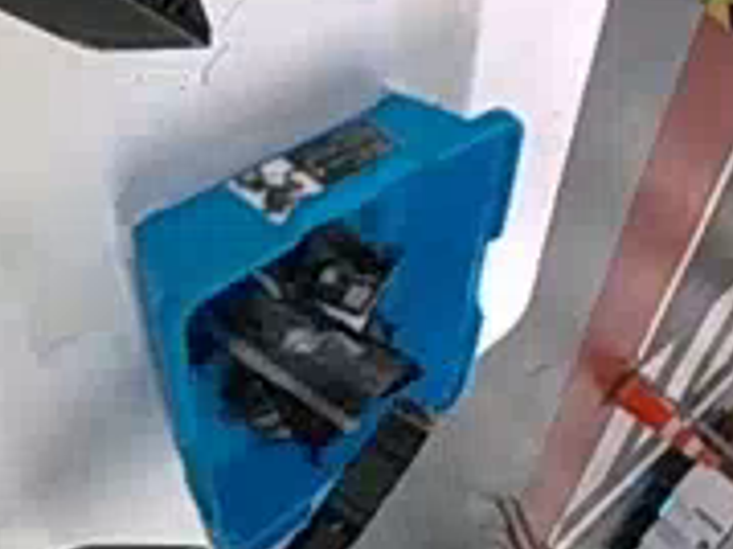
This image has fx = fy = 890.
The vector from the surface at [124, 399] to the surface at [145, 284] has a length of one hundred twenty-two millimetres.
The distance from the camera to the surface at [489, 391] is three thousand four hundred ninety-four millimetres.
From the lens, the surface at [51, 514] is about five hundred eighty millimetres away.
The surface at [472, 477] appears at a camera distance of four thousand one hundred forty-nine millimetres.
The actual distance between the surface at [51, 514] and the surface at [22, 338] is close to one hundred sixty-three millimetres.
